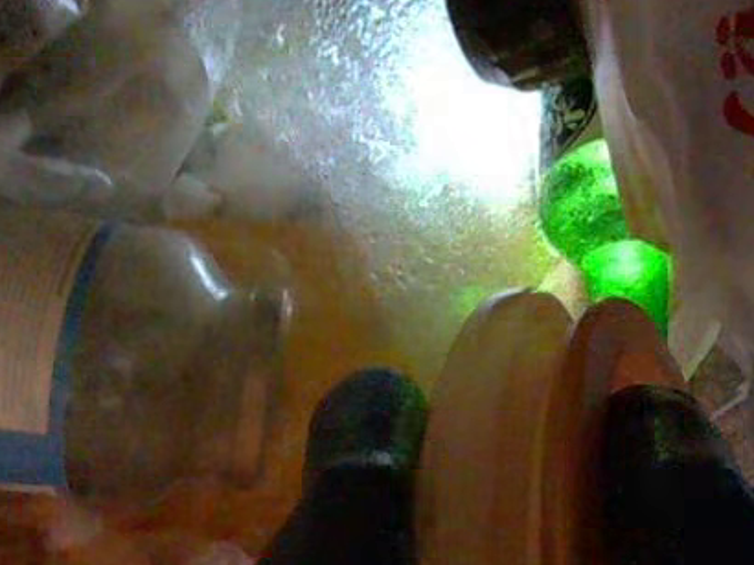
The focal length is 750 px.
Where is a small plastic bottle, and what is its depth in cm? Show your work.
Position in the image: (78, 354)
Edges: (38, 484), (81, 217)
Size in the image = √((81 - 38)² + (484 - 217)²) = 270 px
Real size ≈ 6.9 cm
Distance = focal length × real size / size in the image = 750 × 6.9 / 270 = 19.2 cm
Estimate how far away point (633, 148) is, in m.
0.226
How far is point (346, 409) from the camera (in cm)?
8.9
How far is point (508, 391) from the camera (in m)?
0.090
